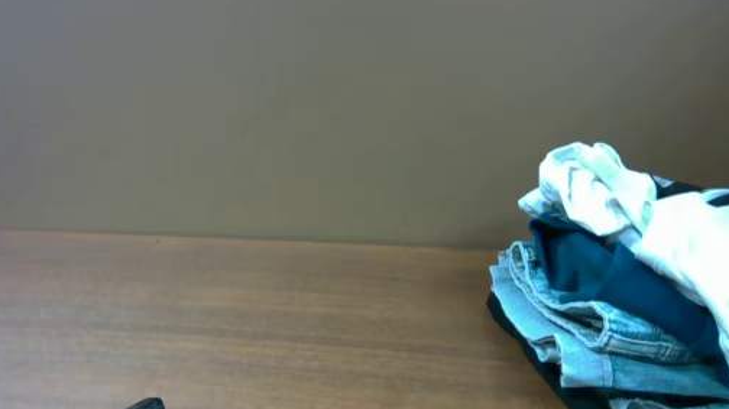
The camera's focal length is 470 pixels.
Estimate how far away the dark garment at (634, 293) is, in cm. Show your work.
Physical size: about 15.4 cm
Endpoints: (535, 246), (718, 333)
Size in pixels = sqrt((718 - 535)^2 + (333 - 246)^2) = 203 px
Depth = focal length * physical size / size in pixels = 470 * 15.4 / 203 = 35.7 cm
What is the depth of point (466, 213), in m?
0.620
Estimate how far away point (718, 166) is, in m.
0.564
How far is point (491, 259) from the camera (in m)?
0.607
